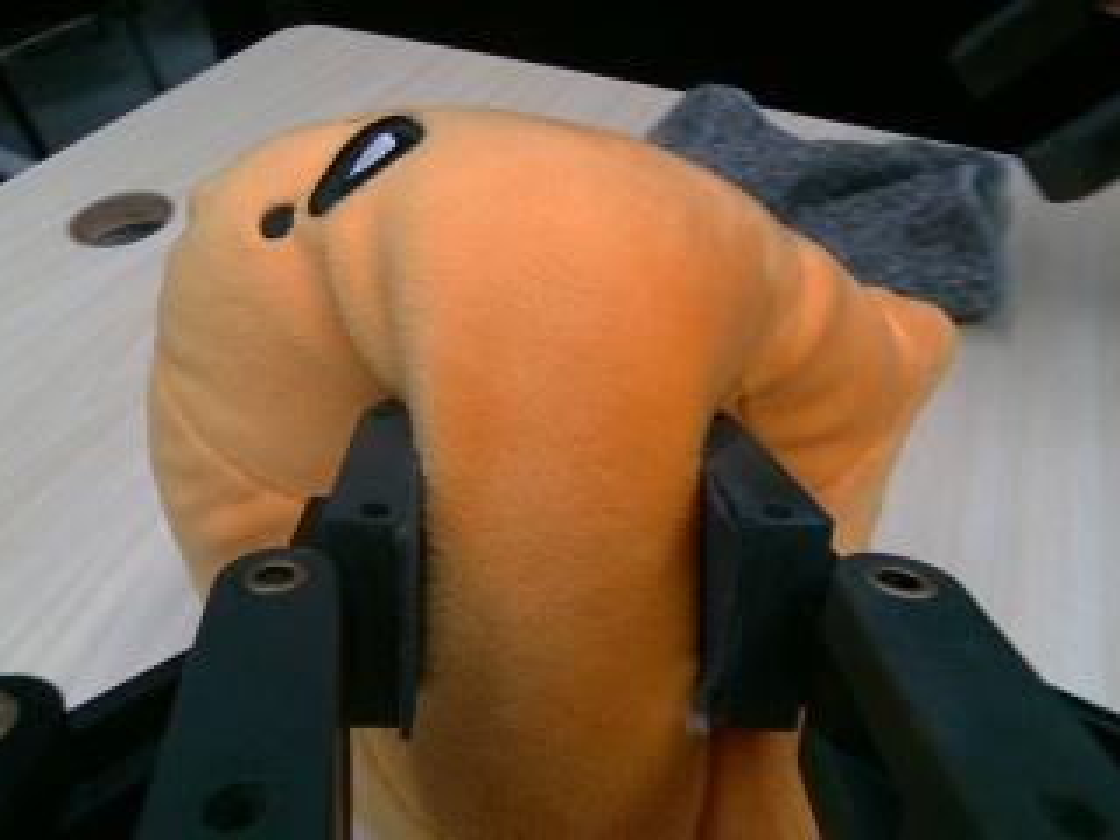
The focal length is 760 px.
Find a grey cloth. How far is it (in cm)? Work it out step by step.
Pixel: (894, 201)
Opposite edges: (669, 113), (1003, 249)
Span in pixels = √((1003 − 669)² + (249 − 113)²) = 361 px
Real span ≈ 15.7 cm
Depth = focal length × real span ÷ span in pixels = 760 × 15.7 ÷ 361 = 33.1 cm
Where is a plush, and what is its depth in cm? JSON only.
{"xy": [495, 267], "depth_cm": 8.6}
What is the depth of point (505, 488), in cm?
8.4
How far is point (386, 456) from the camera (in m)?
0.09
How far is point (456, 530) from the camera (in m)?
0.09
